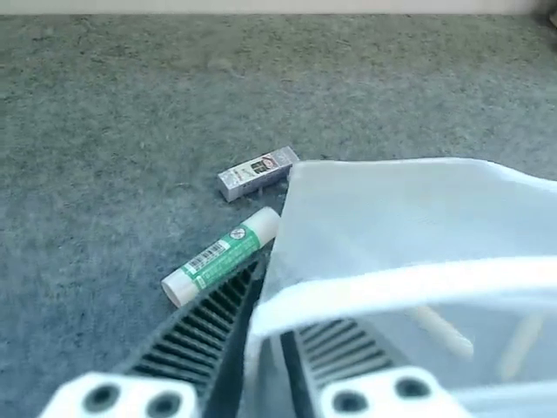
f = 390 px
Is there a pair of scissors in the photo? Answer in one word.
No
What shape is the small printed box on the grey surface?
It is a long, narrow rectangular block.
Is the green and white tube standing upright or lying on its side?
It is lying on its side.
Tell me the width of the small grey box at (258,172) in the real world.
2.0 cm
